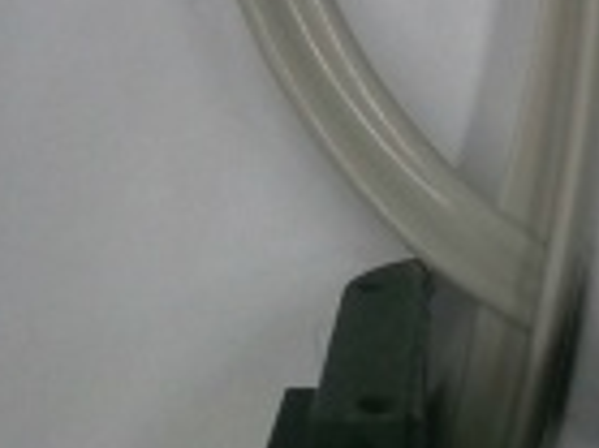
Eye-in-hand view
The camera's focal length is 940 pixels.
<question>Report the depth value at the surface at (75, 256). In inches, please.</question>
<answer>about 4.7 in</answer>
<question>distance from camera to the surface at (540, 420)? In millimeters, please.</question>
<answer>about 92 mm</answer>
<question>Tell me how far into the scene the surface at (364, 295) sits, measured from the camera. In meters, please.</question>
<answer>about 0.092 m</answer>
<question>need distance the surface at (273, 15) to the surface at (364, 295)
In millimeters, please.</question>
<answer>about 36 mm</answer>
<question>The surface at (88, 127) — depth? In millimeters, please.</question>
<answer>about 120 mm</answer>
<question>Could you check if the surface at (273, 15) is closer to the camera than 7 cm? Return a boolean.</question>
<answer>false</answer>
